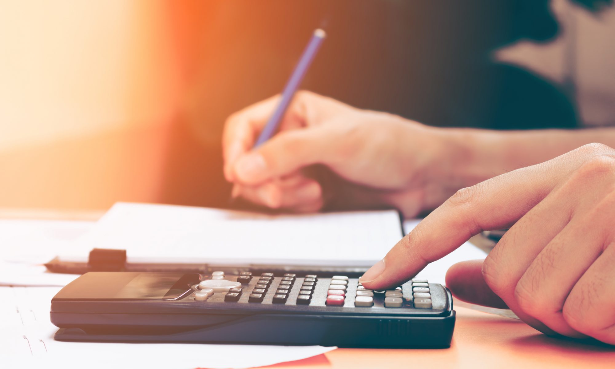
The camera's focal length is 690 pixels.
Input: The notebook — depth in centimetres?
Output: 36.9 centimetres.
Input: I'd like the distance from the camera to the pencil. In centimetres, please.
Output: 52.0 centimetres.
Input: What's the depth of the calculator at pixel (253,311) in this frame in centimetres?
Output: 23.9 centimetres.
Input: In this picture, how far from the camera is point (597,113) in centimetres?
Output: 58.0 centimetres.
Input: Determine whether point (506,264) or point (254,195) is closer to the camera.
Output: Point (506,264).
